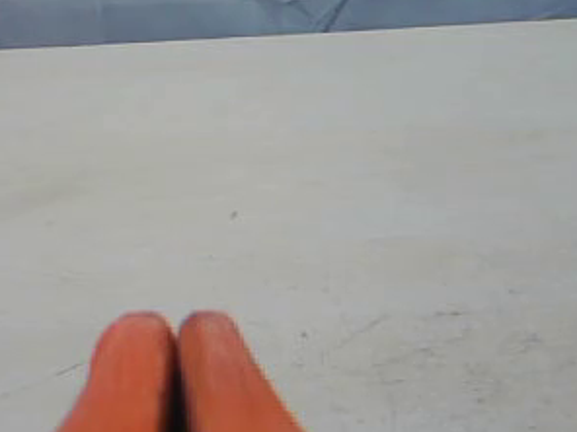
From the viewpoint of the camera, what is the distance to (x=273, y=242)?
0.480 metres

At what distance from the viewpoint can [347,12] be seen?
29.88 inches

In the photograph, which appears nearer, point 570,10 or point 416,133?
point 416,133

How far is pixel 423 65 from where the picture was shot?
2.163 feet

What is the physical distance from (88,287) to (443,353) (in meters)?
0.160

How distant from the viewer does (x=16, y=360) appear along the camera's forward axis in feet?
1.324

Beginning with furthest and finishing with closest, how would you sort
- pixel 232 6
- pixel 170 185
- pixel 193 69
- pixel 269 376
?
pixel 232 6 > pixel 193 69 > pixel 170 185 > pixel 269 376

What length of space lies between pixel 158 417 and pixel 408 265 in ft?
1.263

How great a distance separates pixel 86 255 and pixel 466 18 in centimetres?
43.3

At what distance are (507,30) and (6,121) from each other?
36.4 centimetres

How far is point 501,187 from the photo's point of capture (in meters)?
0.532

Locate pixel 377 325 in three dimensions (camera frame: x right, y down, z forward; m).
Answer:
(0.038, 0.047, 0.433)

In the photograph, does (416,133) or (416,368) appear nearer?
(416,368)

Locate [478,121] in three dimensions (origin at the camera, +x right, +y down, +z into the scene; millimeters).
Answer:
(113, -57, 594)

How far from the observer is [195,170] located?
0.535 metres

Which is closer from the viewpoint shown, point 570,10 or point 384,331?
point 384,331

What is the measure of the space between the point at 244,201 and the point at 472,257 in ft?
0.385

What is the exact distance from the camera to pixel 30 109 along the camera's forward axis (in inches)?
23.13

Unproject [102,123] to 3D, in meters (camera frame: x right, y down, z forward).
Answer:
(-0.113, -0.056, 0.576)

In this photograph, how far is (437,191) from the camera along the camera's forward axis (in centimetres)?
52.6

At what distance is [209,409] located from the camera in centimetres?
9.3

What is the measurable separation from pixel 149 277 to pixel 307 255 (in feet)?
0.254

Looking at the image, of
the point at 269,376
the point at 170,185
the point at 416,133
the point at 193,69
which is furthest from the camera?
the point at 193,69
